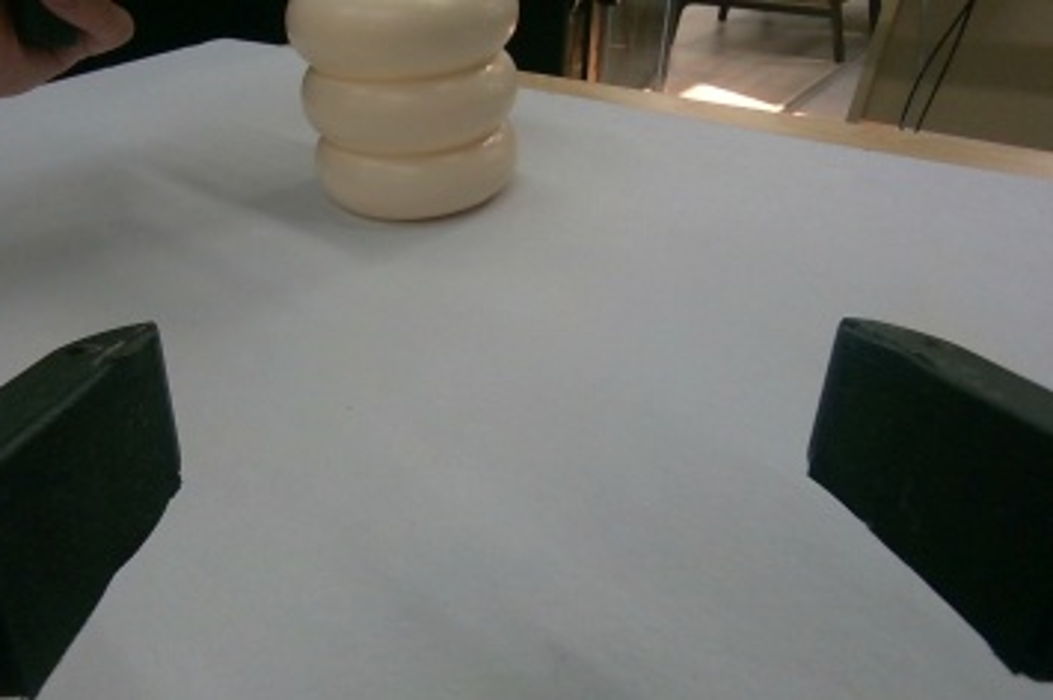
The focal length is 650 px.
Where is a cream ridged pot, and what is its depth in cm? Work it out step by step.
Location: (410, 78)
Opposite edges: (307, 109), (511, 109)
Span in the image = 511 − 307 = 204 px
True span ≈ 9.3 cm
Depth = focal length × true span ÷ span in the image = 650 × 9.3 ÷ 204 = 29.6 cm
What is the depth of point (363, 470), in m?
0.188
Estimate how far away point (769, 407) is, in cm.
19.6
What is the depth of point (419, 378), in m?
0.219
